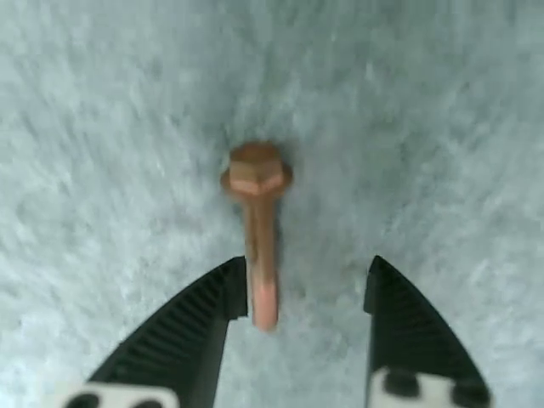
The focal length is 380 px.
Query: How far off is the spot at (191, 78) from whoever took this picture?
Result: I'd estimate 0.104 m.
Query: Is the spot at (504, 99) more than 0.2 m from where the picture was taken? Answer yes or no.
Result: No.
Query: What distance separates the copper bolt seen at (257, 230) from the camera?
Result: The depth is 0.122 m.
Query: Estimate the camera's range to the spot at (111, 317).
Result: Estimated at 0.157 m.
